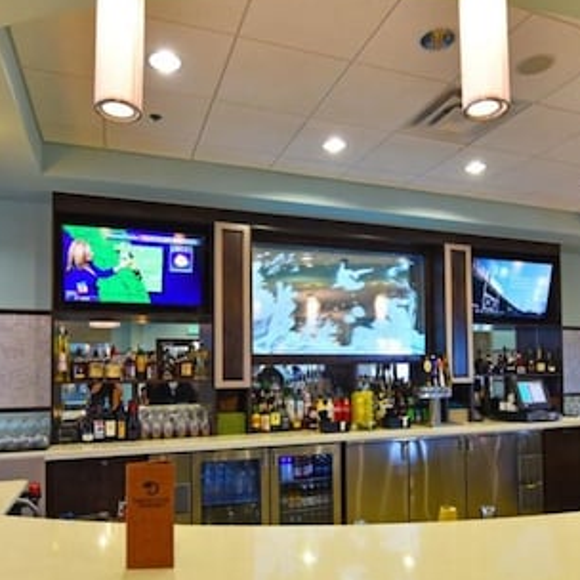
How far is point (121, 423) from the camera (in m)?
4.00
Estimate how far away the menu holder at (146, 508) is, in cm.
136.1
